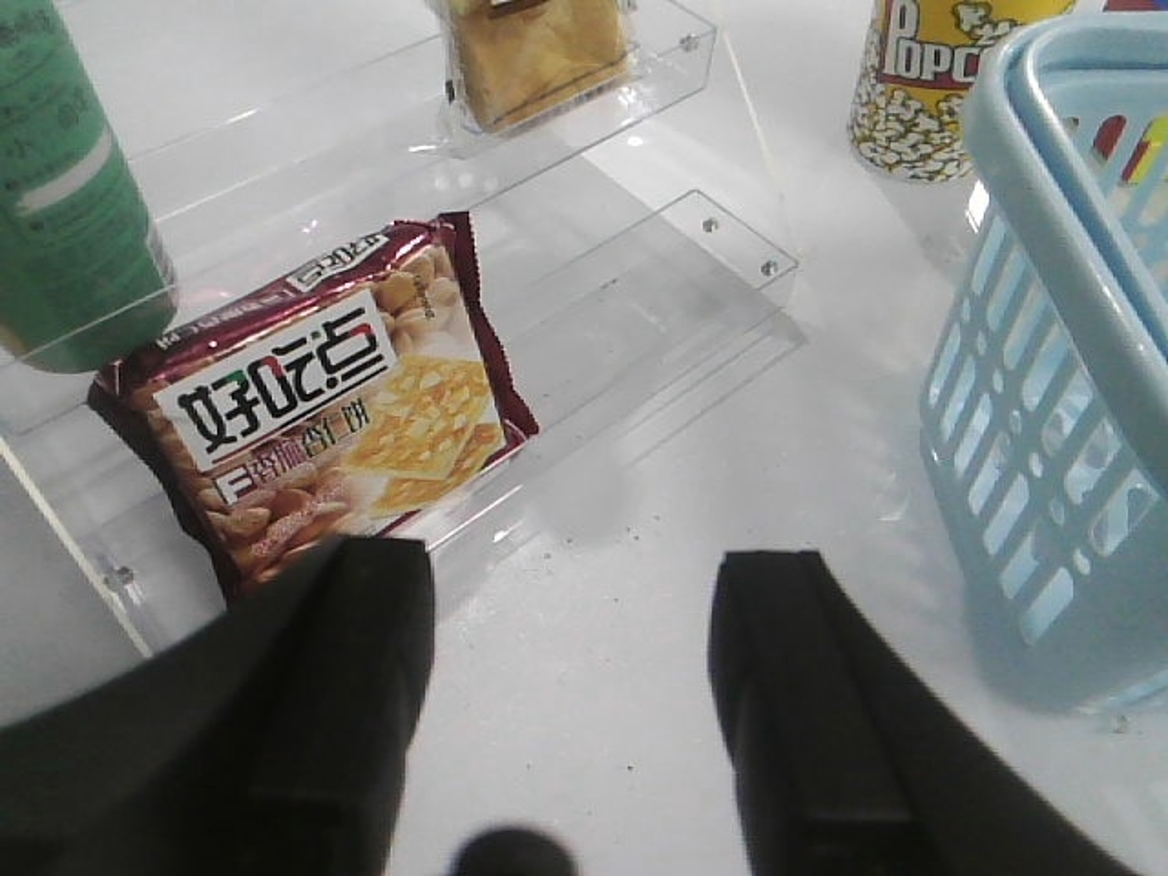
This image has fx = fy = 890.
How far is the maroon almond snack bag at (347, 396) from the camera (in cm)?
33.4
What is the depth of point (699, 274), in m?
0.508
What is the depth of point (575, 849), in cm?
32.5
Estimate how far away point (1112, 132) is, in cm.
35.5
